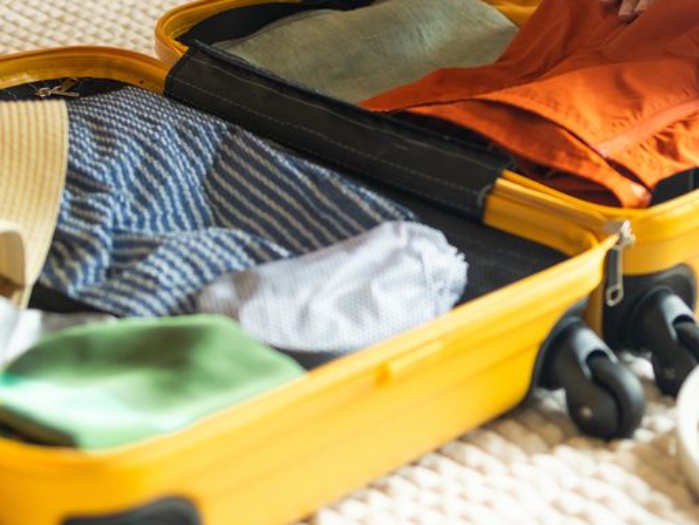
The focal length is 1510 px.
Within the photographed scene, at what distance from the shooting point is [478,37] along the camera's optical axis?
110 cm

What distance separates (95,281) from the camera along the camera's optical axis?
29.4 inches

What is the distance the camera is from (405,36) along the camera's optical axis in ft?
3.55

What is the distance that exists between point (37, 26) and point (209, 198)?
0.57 m

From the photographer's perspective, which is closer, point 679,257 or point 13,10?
point 679,257

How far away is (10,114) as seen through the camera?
2.77 feet

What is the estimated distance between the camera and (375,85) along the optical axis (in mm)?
1036

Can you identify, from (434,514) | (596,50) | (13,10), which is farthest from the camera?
(13,10)

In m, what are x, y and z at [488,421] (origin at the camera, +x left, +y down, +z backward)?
(-0.07, 0.08, -0.77)

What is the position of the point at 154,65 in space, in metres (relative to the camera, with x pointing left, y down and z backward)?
(0.13, -0.13, -1.03)

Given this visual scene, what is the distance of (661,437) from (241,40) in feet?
1.60

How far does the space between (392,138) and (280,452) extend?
28 centimetres

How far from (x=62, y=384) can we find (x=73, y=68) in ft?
1.46

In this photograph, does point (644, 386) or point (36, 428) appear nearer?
point (36, 428)

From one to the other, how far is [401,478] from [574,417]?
0.10 m

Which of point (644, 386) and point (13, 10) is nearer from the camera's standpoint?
point (644, 386)

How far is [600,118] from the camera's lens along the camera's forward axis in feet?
2.83

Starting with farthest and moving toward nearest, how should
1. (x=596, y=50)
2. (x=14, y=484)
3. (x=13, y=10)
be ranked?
(x=13, y=10), (x=596, y=50), (x=14, y=484)

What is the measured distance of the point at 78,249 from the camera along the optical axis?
2.50ft

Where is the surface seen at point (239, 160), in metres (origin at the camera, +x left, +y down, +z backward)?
(0.06, -0.06, -0.85)

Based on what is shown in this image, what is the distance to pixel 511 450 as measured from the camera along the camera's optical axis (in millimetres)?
749

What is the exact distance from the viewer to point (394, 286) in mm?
731

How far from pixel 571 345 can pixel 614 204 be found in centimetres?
10
